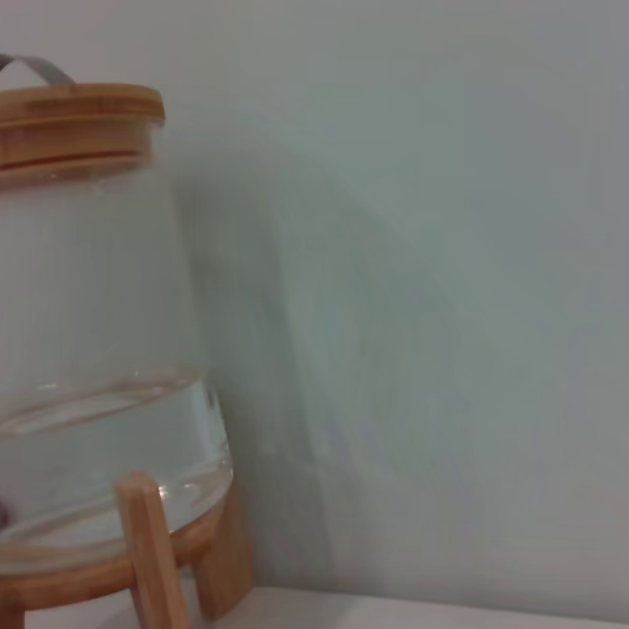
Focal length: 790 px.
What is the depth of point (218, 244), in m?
0.52
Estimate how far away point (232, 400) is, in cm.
54.3
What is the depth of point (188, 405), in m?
0.41
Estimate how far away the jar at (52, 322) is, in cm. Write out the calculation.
Physical size ≈ 25.7 cm
Opposite edges: (2, 55), (98, 560)
Apparent size = √((98 − 2)² + (560 − 55)²) = 514 px
Depth = focal length × physical size / apparent size = 790 × 25.7 / 514 = 39.5 cm
